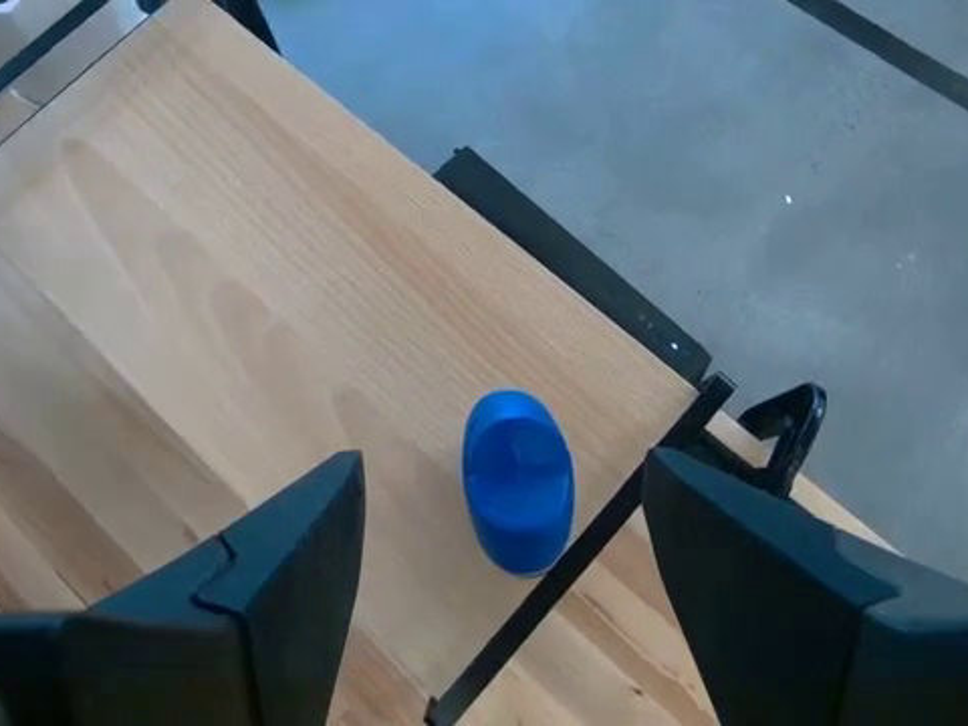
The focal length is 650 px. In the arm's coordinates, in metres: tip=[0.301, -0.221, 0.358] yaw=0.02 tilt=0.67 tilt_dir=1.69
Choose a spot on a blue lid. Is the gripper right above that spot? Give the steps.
Blue lid: pixel (517, 470)
Going straight down, the gripper lands at: (508, 525)
Error right in the picture ≈ 0.003 m
Error up in the picture ≈ 0.019 m
Picture right, in the arm's axes = (cos(yaw), sin(yaw)) = (cos(0.02), sin(0.02)) = (1.000, 0.020)
Picture up, in the arm's axes = (-sin(yaw), cos(yaw)) = (-0.020, 1.000)
Move = error right * picture right + error up * picture up = 0.003 * (1.000, 0.020) + 0.019 * (-0.020, 1.000) = (0.003, 0.019) m
Goal = tip + move = (0.301, -0.221) + (0.003, 0.019) = (0.304, -0.202) m
Distance to move = sqrt(0.003^2 + 0.019^2) = 0.019 m
Lined up (within 0.02 m)? 0.019 < 0.02, so yes
